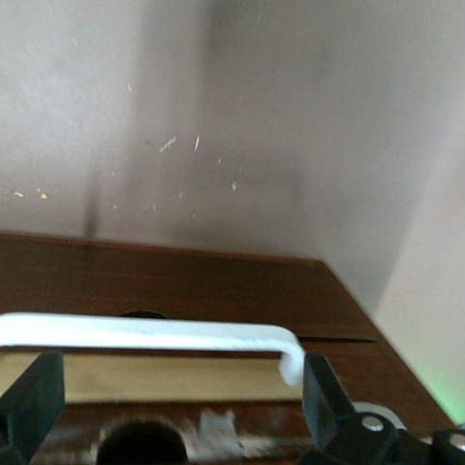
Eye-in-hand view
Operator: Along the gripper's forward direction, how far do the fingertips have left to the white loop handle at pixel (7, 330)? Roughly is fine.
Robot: ~2 cm
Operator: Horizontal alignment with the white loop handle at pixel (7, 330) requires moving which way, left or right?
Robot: Left
